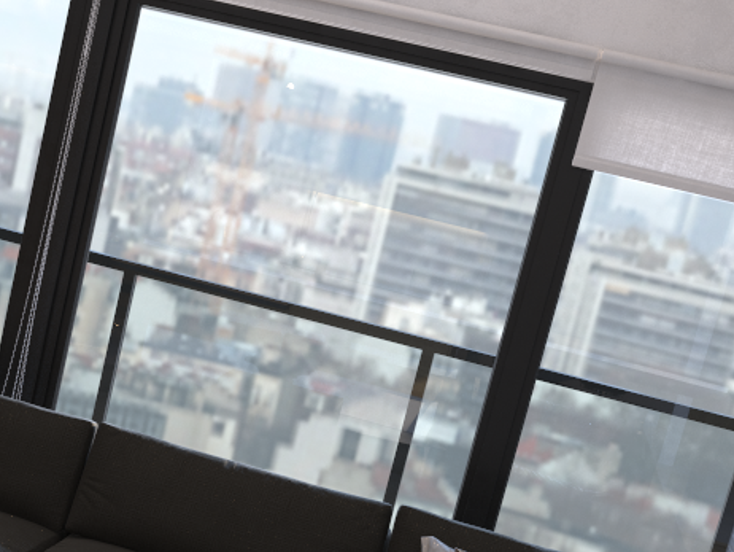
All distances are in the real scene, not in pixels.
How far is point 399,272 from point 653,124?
35.9 inches

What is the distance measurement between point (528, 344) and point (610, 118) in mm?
747

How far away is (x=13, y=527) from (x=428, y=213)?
1.67 meters

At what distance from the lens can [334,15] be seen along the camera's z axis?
15.0 feet

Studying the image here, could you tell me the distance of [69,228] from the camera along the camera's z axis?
4799 mm

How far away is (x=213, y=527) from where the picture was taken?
417cm

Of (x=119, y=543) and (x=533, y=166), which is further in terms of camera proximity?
(x=533, y=166)

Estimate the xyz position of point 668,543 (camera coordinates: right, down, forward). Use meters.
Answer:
(0.97, 0.86, 4.62)

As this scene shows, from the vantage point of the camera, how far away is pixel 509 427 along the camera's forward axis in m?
4.64

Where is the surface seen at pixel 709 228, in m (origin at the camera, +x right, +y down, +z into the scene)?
(1.06, -0.14, 4.56)

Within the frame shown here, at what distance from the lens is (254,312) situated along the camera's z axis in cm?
476

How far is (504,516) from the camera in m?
4.69

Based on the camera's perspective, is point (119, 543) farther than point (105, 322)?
No

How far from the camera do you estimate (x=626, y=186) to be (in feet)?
15.0

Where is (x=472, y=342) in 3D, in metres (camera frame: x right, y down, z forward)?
(0.34, 0.22, 4.67)

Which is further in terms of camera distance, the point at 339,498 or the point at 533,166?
the point at 533,166

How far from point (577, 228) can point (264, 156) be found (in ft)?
3.43

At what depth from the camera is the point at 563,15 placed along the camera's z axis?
14.8 feet

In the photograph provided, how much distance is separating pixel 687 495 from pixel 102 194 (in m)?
2.18

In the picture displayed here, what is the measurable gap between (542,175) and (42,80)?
172cm

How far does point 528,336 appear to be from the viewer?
4.62m
